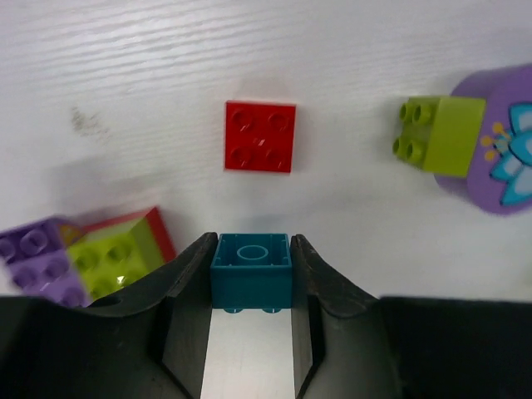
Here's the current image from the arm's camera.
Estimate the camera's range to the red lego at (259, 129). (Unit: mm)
Approximately 143 mm
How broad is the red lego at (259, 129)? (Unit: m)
Approximately 0.030 m
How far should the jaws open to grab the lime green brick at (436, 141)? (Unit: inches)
Approximately 1.3 in
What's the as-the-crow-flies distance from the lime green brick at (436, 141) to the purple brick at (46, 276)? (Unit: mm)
Approximately 179 mm
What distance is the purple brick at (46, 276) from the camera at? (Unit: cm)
Approximately 14.5 cm
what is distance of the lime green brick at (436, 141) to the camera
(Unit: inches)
Approximately 5.2 in
